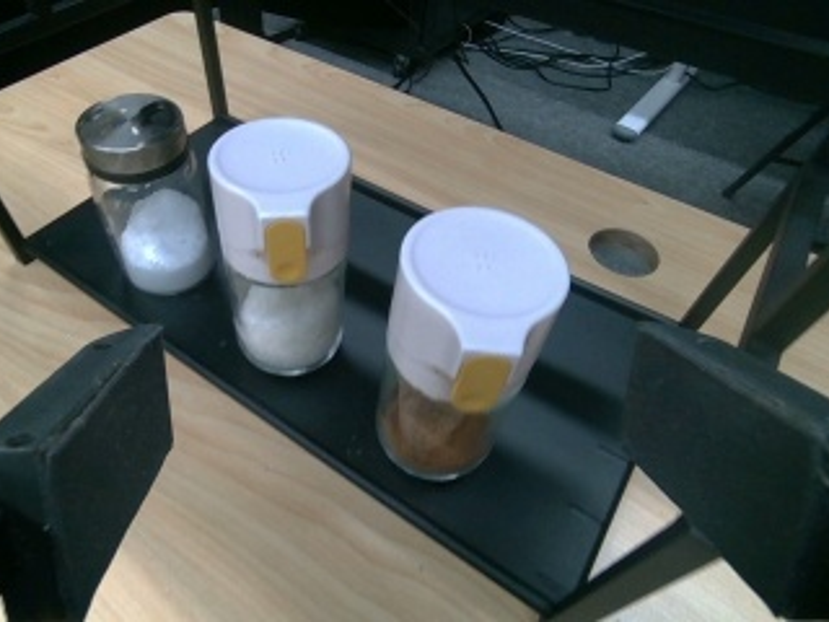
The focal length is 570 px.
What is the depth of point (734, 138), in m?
1.618
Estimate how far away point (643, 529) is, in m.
0.281
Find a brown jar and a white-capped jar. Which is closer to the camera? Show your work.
Brown jar: at (467, 343), depth ≈ 18.0 cm
White-capped jar: at (281, 244), depth ≈ 22.0 cm
Comparison: 18.0 < 22.0
Closer: brown jar
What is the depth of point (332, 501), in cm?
28.8
